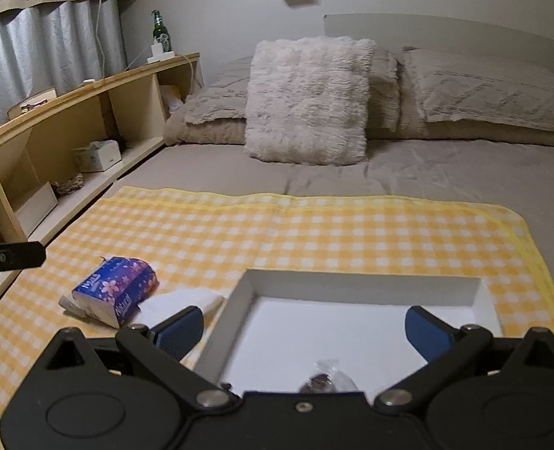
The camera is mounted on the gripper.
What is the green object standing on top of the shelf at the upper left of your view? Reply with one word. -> Bottle
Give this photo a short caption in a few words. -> Gripper above a cloth-covered bed
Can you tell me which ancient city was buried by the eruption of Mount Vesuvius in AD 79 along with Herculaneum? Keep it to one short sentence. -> Pompeii was buried along with Herculaneum in that eruption.
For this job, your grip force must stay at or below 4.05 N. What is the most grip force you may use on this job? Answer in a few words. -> 4.05 N
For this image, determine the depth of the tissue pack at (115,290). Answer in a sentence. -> Relative to the camera, the tissue pack at (115,290) sits at a depth of 15.7 inches.
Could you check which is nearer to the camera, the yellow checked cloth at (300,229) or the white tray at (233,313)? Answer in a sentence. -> Depth-wise, of the yellow checked cloth at (300,229) and the white tray at (233,313), the nearer is the white tray.
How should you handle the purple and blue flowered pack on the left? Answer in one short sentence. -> Grip it gently around its sides so the soft pack isn't crushed or torn.
